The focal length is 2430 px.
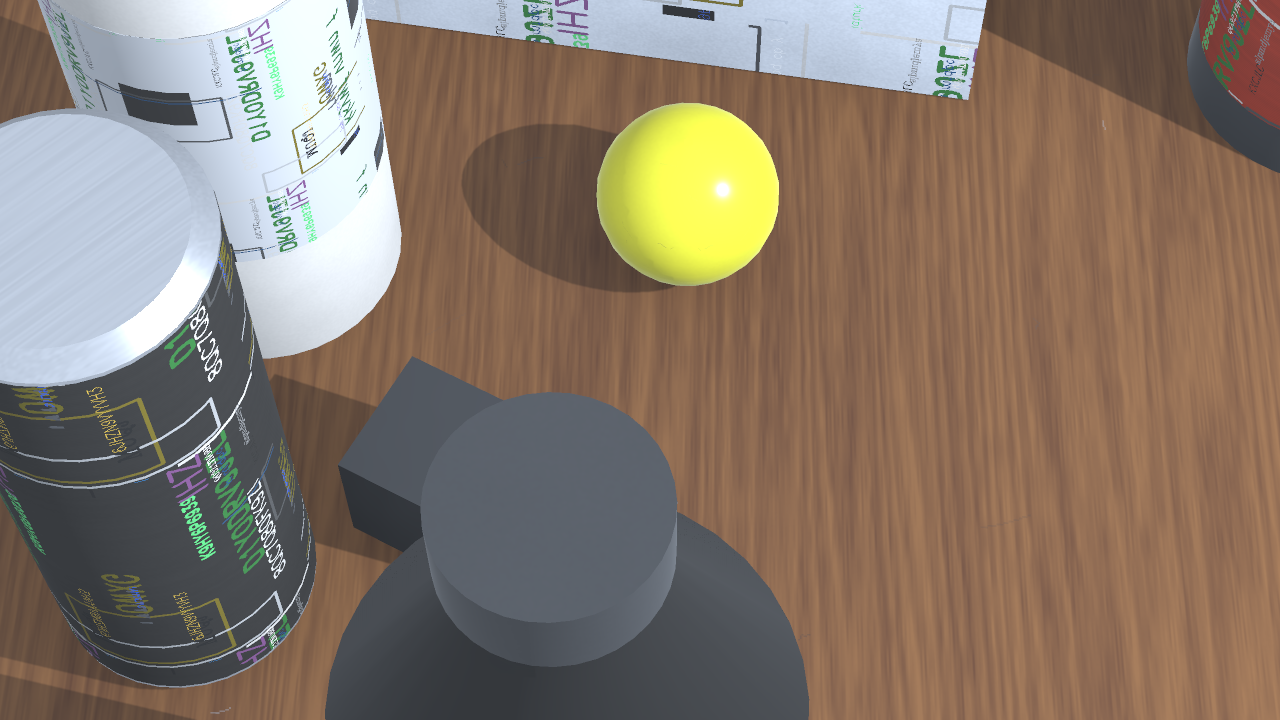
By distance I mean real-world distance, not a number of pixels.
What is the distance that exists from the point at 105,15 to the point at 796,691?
0.605 ft

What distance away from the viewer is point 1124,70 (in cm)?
57.0

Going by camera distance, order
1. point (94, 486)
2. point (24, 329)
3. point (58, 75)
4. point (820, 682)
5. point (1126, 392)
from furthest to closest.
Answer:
point (58, 75), point (1126, 392), point (820, 682), point (94, 486), point (24, 329)

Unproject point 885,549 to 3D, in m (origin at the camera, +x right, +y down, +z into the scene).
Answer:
(0.051, 0.040, 0.509)

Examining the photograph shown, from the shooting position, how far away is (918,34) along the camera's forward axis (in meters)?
0.547

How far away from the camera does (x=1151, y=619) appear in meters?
0.501

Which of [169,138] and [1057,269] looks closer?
[169,138]

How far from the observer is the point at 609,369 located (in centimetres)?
53.1

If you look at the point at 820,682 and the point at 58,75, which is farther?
the point at 58,75

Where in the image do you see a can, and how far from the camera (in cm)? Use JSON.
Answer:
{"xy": [140, 406], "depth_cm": 39.5}

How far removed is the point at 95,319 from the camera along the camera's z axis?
0.382 metres

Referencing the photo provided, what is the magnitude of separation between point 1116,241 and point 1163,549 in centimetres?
7.6

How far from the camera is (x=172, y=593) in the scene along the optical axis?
0.453 m

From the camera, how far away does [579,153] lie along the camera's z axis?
22.03 inches

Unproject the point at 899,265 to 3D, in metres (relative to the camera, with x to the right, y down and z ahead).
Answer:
(0.058, -0.021, 0.544)

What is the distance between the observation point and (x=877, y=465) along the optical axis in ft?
1.702

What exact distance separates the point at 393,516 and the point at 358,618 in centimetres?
15.6

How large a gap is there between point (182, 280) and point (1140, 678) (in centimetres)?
21.9
